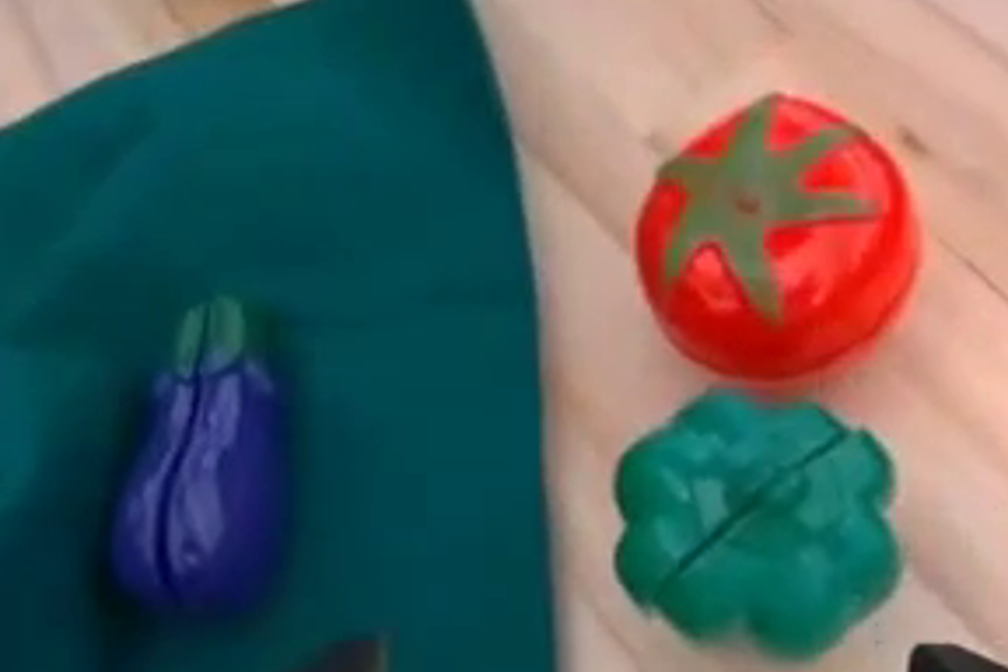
> Can you tell whether the green pepper seen at 754,484 is broader than 7.4cm?
Nope.
> What's the minimum gripper opening that fits around the tomato seen at 775,243?
5.2cm.
> the depth at the green pepper seen at 754,484?
18.7cm.
> For a two-finger grasp, how wide is the purple eggplant seen at 201,526?
3.0cm.
> How far is the tomato seen at 775,243 to the green pepper seen at 754,484?
5.2cm.
